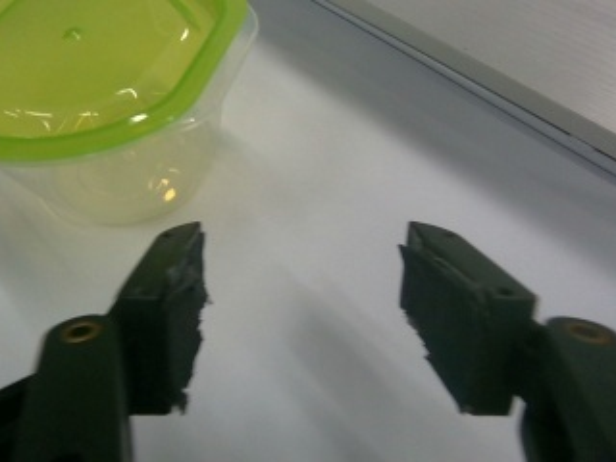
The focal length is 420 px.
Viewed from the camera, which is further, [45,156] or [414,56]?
[414,56]

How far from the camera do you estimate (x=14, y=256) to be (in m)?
0.15

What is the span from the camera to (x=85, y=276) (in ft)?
0.49

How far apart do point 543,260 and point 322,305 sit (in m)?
0.08

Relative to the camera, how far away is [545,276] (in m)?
0.16

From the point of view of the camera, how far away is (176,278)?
7.5 centimetres

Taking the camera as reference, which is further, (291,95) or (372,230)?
(291,95)

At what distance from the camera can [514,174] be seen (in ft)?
0.59

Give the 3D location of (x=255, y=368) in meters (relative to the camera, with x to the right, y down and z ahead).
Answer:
(-0.018, 0.046, 0.138)

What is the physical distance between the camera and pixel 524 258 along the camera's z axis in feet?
0.53

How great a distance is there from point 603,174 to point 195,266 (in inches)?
6.83

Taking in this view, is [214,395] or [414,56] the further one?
[414,56]

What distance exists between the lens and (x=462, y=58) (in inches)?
7.55

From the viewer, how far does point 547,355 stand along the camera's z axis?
67 millimetres

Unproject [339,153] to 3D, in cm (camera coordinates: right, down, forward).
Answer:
(1.3, -3.4, 18.3)

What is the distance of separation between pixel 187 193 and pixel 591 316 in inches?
6.08

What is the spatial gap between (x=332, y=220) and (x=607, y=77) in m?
0.13

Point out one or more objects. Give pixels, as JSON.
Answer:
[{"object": "tub", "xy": [83, 106]}]
